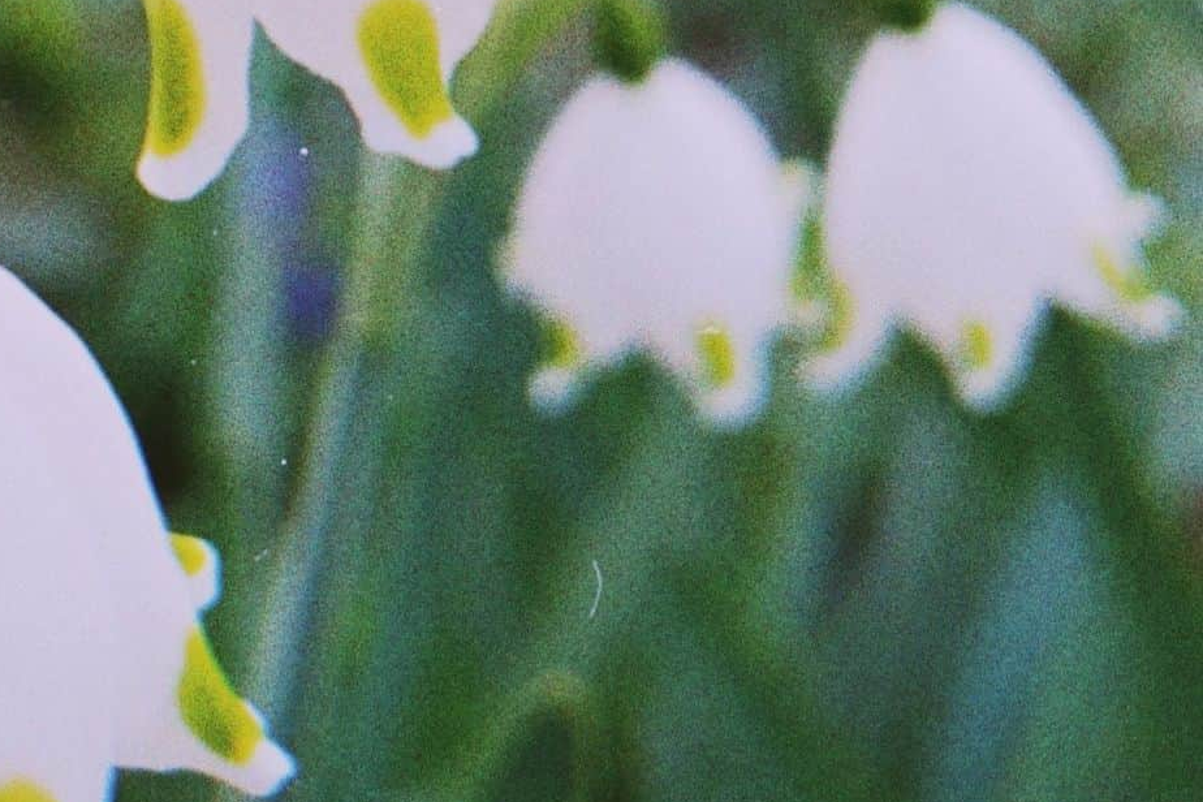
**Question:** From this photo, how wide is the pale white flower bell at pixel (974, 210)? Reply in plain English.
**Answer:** The pale white flower bell at pixel (974, 210) measures 17 mm across.

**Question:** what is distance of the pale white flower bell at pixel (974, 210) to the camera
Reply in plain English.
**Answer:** The distance between the lens and the pale white flower bell at pixel (974, 210) is 139 mm.

